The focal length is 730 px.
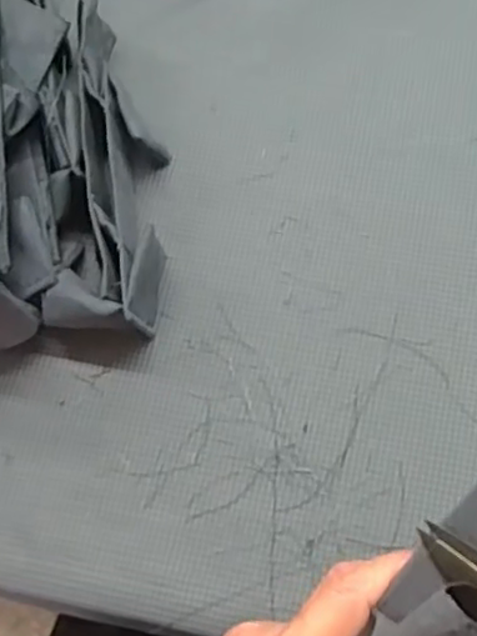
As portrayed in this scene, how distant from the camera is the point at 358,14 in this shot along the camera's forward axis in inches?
17.50

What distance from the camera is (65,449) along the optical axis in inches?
15.88

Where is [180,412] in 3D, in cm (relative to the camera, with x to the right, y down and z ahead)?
(-3.0, 5.0, 39.8)

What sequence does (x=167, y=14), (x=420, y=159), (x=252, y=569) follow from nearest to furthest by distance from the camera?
1. (x=252, y=569)
2. (x=420, y=159)
3. (x=167, y=14)

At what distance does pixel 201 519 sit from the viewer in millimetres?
386

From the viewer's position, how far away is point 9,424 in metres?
0.412

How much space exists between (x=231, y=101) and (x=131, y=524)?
0.807 ft

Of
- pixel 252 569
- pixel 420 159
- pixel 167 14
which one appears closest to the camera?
pixel 252 569

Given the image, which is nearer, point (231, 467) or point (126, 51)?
point (231, 467)

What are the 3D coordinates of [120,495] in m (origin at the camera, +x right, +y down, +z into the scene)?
(-0.060, 0.090, 0.393)

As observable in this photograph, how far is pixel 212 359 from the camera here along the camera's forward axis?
402 millimetres

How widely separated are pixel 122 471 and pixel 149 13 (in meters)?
0.282

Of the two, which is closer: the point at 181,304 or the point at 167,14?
the point at 181,304

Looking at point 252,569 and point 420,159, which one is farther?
point 420,159

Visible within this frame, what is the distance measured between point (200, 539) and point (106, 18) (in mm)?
316

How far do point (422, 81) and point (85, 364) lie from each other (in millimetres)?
255

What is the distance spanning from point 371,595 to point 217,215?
0.243 m

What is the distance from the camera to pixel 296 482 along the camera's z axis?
382 millimetres

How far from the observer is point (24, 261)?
15.27 inches

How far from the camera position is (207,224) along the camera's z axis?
42.1cm

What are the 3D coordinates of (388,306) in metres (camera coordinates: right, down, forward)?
(0.082, -0.006, 0.398)

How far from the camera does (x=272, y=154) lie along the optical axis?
0.428 m

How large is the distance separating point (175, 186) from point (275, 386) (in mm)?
131
